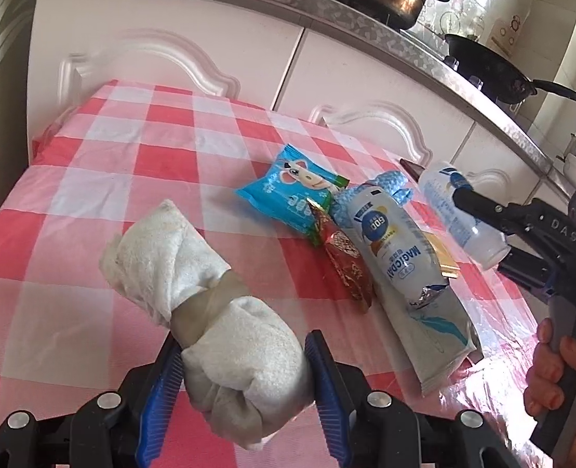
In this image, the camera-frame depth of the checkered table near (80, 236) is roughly 0.166 m.
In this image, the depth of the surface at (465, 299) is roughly 0.289 m.
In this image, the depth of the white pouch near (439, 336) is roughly 0.202 m.
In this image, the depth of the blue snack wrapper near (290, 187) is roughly 0.269 m.
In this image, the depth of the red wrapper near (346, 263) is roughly 0.204 m.
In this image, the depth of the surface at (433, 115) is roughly 0.543 m.
